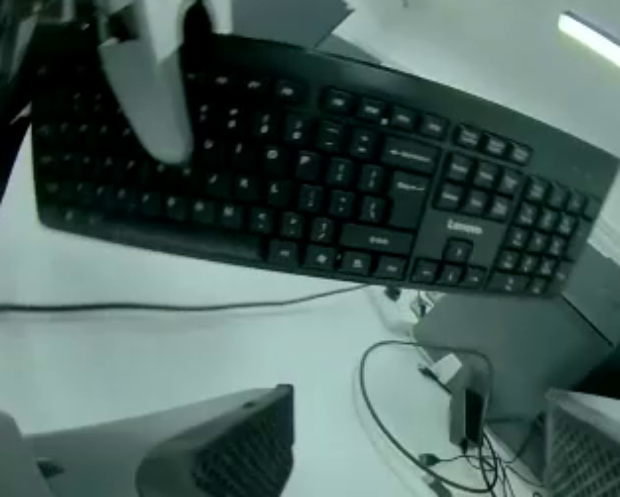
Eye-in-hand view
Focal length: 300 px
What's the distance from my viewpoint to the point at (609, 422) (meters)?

0.04 m.

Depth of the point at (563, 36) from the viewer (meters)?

1.96 m.

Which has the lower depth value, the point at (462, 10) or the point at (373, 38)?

The point at (462, 10).

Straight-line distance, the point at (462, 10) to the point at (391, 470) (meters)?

4.95 m.

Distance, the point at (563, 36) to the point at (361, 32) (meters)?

3.02 m.

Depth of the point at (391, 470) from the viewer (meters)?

0.28 m.

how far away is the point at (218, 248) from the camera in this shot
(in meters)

0.20 m.

